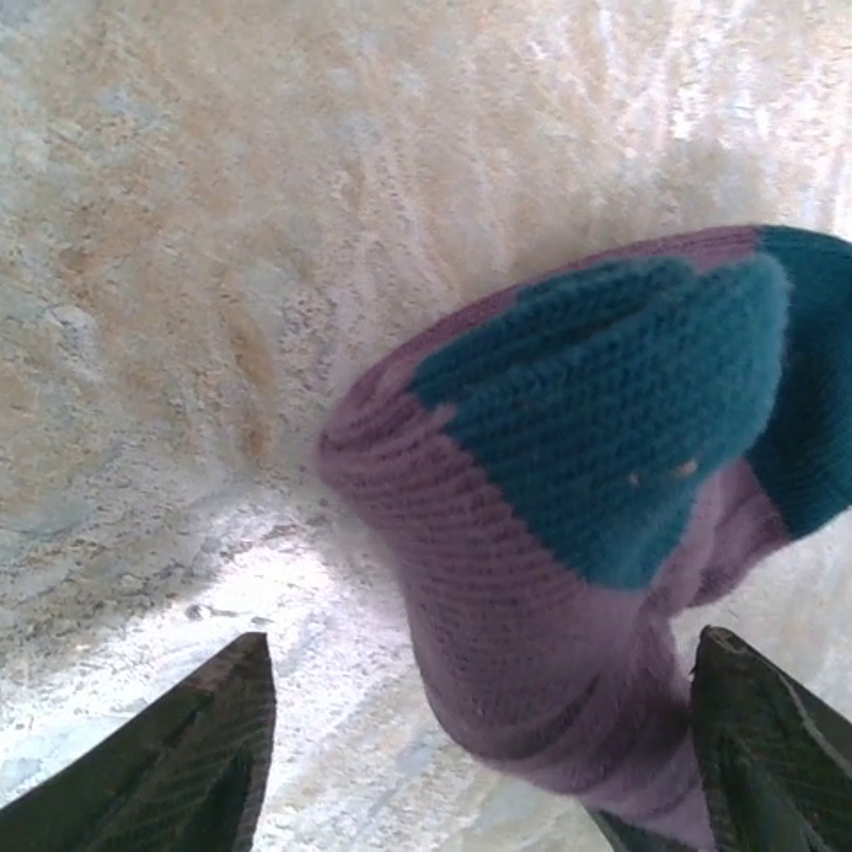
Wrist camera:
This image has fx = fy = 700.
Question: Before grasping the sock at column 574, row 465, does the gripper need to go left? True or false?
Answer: False.

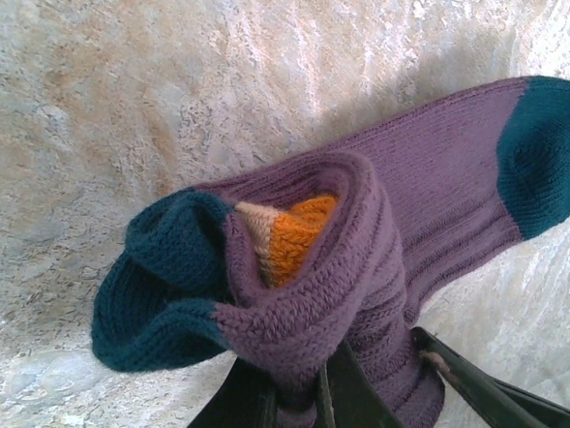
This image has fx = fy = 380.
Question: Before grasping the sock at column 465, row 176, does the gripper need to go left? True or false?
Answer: False.

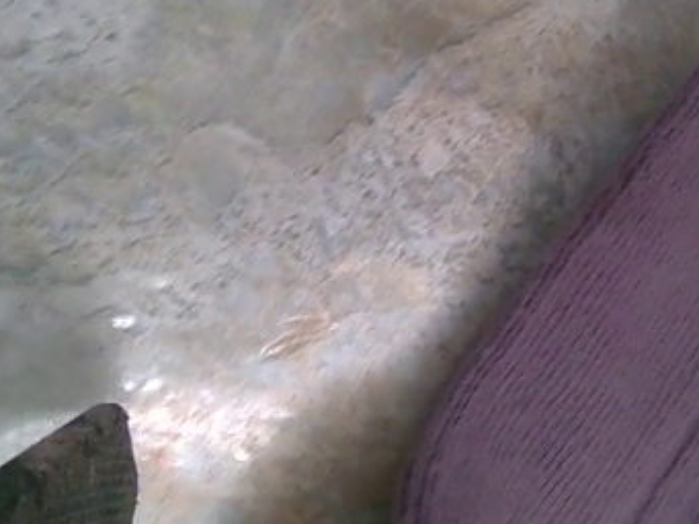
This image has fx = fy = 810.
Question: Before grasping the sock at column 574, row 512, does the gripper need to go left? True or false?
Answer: False.

